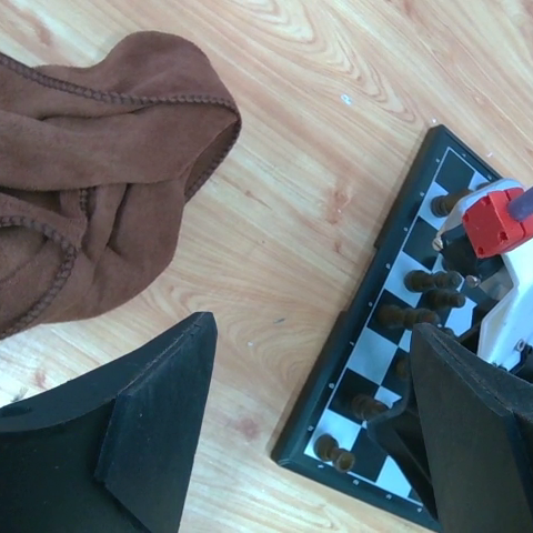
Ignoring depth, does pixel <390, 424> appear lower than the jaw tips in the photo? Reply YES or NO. YES
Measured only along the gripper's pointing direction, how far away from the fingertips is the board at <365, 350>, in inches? ~3.8 inches
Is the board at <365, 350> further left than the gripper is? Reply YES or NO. NO
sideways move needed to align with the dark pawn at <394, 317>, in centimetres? right 5.5 centimetres
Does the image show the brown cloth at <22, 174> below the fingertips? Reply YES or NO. NO
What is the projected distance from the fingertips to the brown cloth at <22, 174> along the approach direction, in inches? ~4.1 inches
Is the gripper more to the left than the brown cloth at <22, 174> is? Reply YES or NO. NO
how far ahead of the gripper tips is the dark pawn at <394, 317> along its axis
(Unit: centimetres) ~11.2 centimetres
